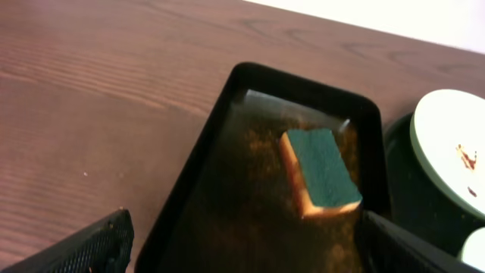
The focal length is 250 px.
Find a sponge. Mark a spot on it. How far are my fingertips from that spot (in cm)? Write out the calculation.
Where the fingertips would meet: pixel (242, 224), depth ≈ 9.5 cm
Sponge: pixel (327, 196), depth ≈ 22.5 cm
Forward = object depth - fingertip depth = 22.5 - 9.5 = 13.0 cm
Right of the fingertips ≈ 7.7 cm
Down from the fingertips ≈ 2.1 cm
Total distance = sqrt(forward^2 + right^2 + down^2) = sqrt(13.0^2 + 7.7^2 + 2.1^2) = 15.3 cm
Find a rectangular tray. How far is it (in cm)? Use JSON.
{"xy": [231, 228], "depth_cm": 22.0}
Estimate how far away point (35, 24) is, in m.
0.358
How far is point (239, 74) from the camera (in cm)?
31.2
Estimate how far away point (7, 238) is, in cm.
19.1
